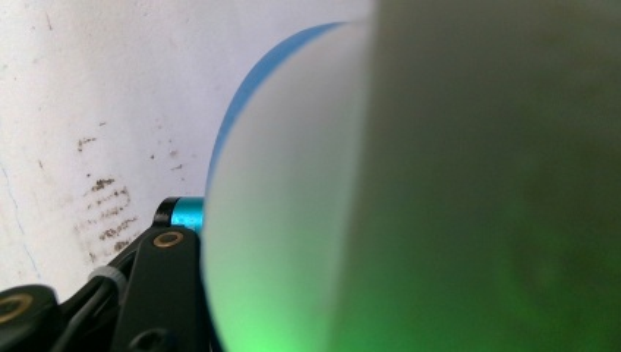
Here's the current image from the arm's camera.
Query: How much distance separates the camera from point (43,330)? Answer in a sentence.
Result: Point (43,330) has a depth from the camera of 6.2 cm.
Query: How far from the camera would you say point (28,74) is? Answer in a sentence.
Result: The depth at point (28,74) is 23.5 cm.
Query: Farther one, point (325,21) or point (186,289)? Answer in a sentence.
Result: Seen from the camera, of point (325,21) and point (186,289) the further one is point (325,21).
Query: From the camera, how far is point (343,13)? Answer in a sentence.
Result: Point (343,13) has a depth from the camera of 23.8 cm.
Query: Estimate the camera's range to point (46,194). Answer in a sentence.
Result: From the viewpoint of this photo, point (46,194) is 22.4 cm away.
Query: Could you estimate how far point (211,116) is from the camera? Answer in a sentence.
Result: Point (211,116) sits 22.9 cm from the camera.
